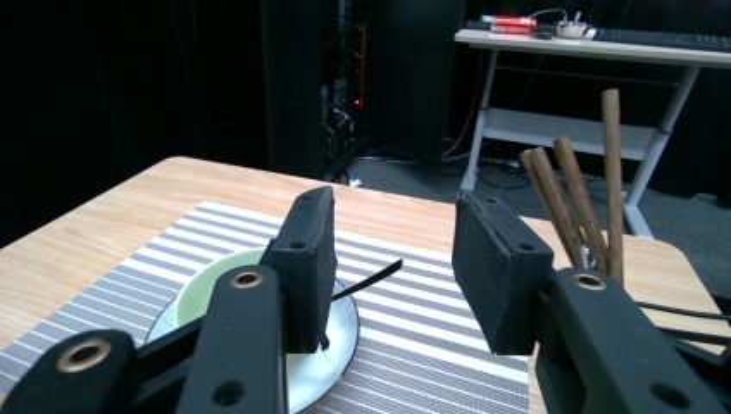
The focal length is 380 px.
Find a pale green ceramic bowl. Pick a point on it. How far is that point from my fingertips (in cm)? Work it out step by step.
Where the fingertips would meet: at (393, 229), depth ≈ 11.2 cm
Pale green ceramic bowl: at (193, 297), depth ≈ 30.7 cm
Forward = object depth - fingertip depth = 30.7 - 11.2 = 19.5 cm
Right of the fingertips ≈ -14.9 cm
Down from the fingertips ≈ 6.8 cm
Straight-line distance = sqrt(forward^2 + right^2 + down^2) = sqrt(19.5^2 + (-14.9)^2 + 6.8^2) = 25.5 cm
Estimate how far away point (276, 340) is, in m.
0.06
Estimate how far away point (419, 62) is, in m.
1.66
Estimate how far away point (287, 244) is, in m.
0.08
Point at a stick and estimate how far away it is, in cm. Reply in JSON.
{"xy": [611, 95], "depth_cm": 18.3}
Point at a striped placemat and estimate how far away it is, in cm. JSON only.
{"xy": [424, 368], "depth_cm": 32.5}
